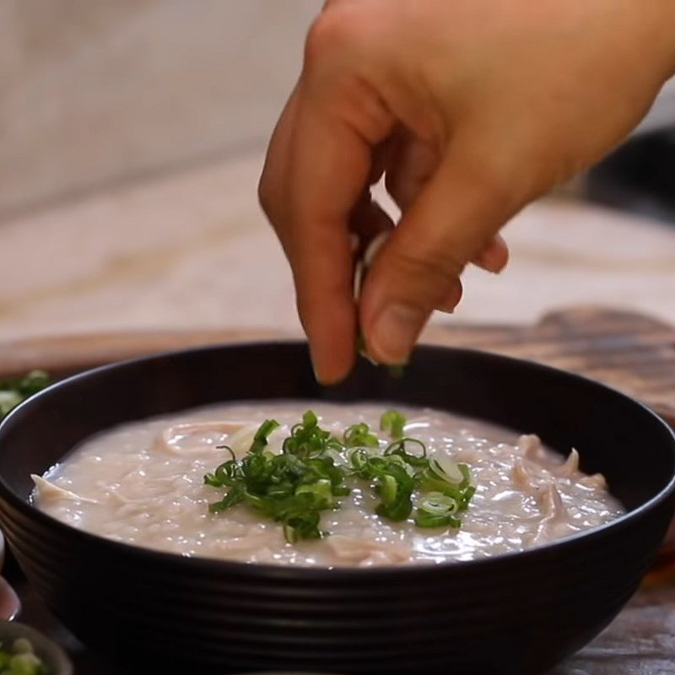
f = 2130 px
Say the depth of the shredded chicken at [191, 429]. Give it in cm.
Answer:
59.7 centimeters
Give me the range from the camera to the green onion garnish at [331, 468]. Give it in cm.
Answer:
53.7 centimeters
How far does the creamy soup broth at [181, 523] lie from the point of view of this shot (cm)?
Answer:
52.5 centimeters
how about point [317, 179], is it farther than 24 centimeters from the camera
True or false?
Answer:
true
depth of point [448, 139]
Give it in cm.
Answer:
49.2 centimeters
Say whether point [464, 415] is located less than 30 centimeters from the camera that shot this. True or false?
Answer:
false
